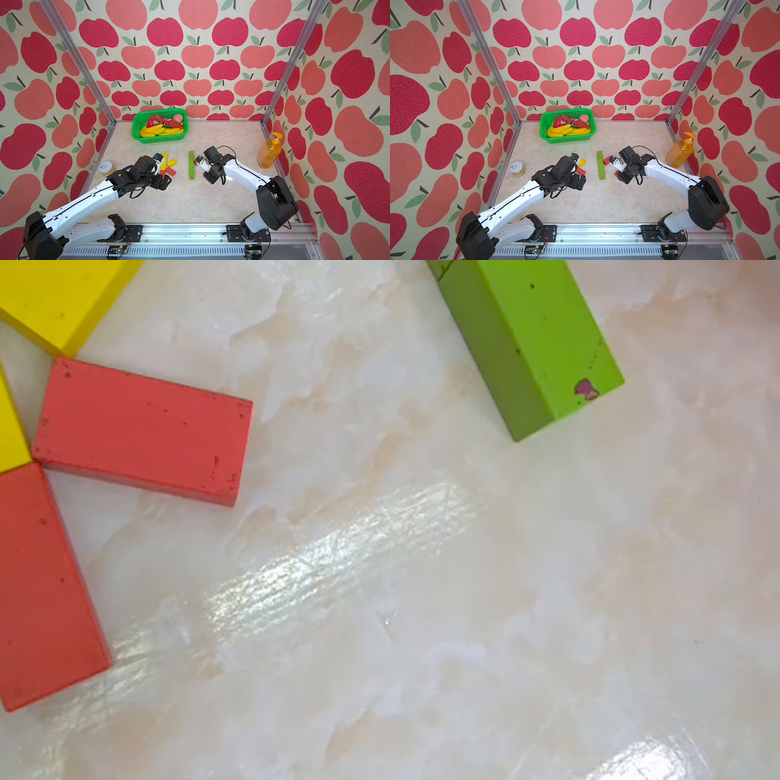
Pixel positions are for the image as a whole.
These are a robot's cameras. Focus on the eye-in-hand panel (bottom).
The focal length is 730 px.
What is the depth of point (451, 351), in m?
0.255
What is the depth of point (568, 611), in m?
0.250
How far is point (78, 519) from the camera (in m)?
0.223
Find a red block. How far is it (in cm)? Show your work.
Location: (141, 429)
Endpoints: (42, 409), (243, 456)
Size in pixels = √((243 - 42)² + (456 - 409)²) = 206 px
Real size ≈ 5.9 cm
Distance = focal length · real size / size in pixels = 730 · 5.9 / 206 = 20.9 cm
